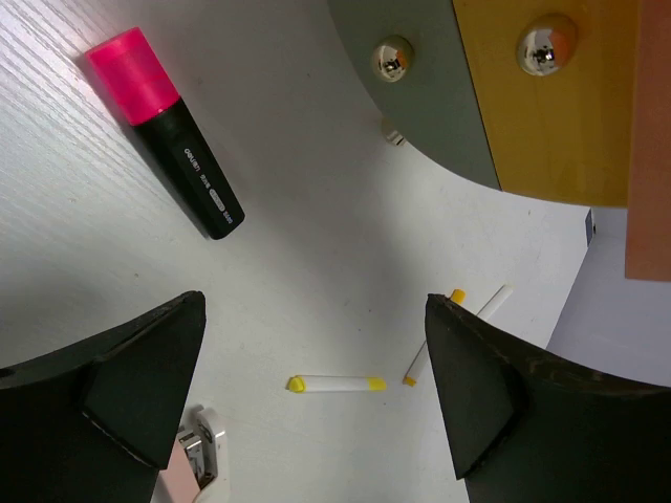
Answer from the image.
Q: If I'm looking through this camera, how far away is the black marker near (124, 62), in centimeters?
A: 16.9 cm
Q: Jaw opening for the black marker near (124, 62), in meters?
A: 0.024 m
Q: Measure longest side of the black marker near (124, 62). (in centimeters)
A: 10.2 cm
